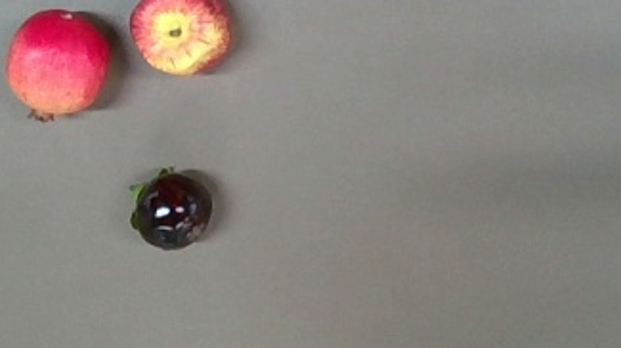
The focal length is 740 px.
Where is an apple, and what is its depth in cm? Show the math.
Pixel: (178, 23)
Edges: (138, 48), (223, 6)
Span in pixels = √((223 − 138)² + (48 − 6)²) = 95 px
Physical span ≈ 6.9 cm
Distance = focal length × physical span ÷ span in pixels = 740 × 6.9 ÷ 95 = 53.7 cm
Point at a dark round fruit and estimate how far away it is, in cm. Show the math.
Pixel: (174, 205)
Edges: (171, 171), (171, 249)
Span in pixels = 249 − 171 = 78 px
Physical span ≈ 6.1 cm
Distance = focal length × physical span ÷ span in pixels = 740 × 6.1 ÷ 78 = 57.9 cm
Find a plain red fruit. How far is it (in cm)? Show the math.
Pixel: (60, 48)
Edges: (15, 94), (99, 31)
Span in pixels = √((99 − 15)² + (94 − 31)²) = 105 px
Physical span ≈ 7.7 cm
Distance = focal length × physical span ÷ span in pixels = 740 × 7.7 ÷ 105 = 54.3 cm
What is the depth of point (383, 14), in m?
0.582
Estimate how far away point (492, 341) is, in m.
0.622
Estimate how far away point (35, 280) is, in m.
0.640
